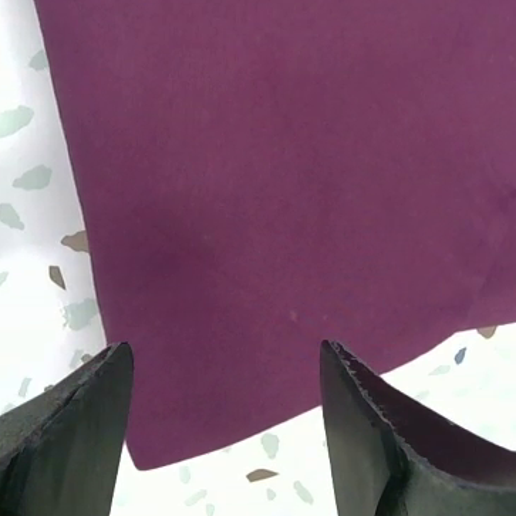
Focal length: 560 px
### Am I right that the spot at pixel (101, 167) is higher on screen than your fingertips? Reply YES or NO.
YES.

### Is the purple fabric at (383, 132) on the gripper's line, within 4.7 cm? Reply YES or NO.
NO.

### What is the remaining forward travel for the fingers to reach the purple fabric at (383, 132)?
119 mm.

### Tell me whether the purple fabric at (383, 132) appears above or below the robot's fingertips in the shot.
Above.

